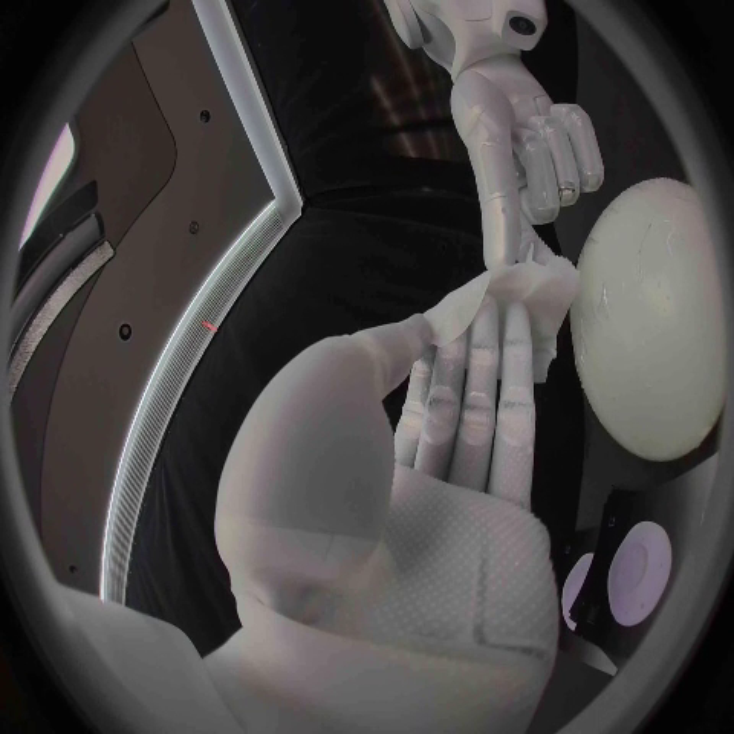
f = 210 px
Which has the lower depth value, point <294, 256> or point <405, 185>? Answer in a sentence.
Point <405, 185> is in front.

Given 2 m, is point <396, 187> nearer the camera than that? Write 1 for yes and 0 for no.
1

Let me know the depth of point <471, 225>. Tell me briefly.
Roughly 0.864 m from the viewpoint.

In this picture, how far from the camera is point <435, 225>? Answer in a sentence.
It's roughly 0.946 m from the lens.

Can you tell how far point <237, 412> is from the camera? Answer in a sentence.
It's about 0.855 m away.

